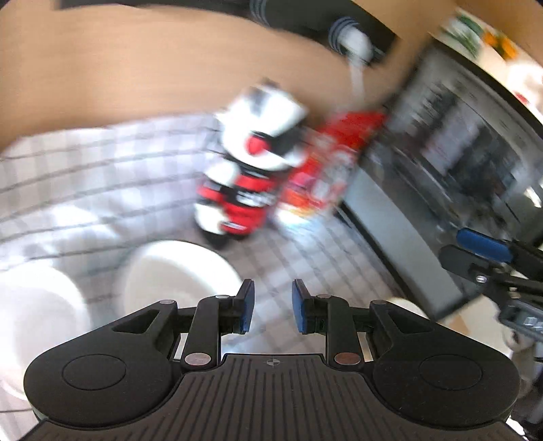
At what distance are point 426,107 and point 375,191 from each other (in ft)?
0.624

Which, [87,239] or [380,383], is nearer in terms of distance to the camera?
[380,383]

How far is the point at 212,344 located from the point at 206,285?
9.25 inches

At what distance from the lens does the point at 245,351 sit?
283mm

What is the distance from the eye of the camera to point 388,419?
3.7 cm

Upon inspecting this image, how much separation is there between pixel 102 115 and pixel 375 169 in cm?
45.2

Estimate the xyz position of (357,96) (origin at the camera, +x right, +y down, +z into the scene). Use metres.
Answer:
(0.169, -0.255, 0.443)

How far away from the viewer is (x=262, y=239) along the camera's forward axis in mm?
413

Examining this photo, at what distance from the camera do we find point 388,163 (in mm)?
420

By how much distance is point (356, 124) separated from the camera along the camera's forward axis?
0.340 metres

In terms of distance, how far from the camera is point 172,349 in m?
0.074

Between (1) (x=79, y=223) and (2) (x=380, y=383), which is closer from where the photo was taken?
(2) (x=380, y=383)

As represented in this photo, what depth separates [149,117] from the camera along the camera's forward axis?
27.6cm

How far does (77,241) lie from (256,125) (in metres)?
0.258

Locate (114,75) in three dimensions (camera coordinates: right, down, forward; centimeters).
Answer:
(-17.8, -16.7, 20.8)

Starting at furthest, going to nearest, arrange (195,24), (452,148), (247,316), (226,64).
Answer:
1. (452,148)
2. (226,64)
3. (195,24)
4. (247,316)

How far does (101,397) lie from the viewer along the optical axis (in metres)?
0.038

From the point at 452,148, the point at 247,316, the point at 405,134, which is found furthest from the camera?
the point at 405,134

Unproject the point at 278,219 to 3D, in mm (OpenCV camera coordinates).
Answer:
(9, -6, 407)

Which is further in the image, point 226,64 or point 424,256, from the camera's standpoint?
point 424,256

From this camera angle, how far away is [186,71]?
0.843ft

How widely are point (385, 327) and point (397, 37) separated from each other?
51.2cm

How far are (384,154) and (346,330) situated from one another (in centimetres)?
42.4
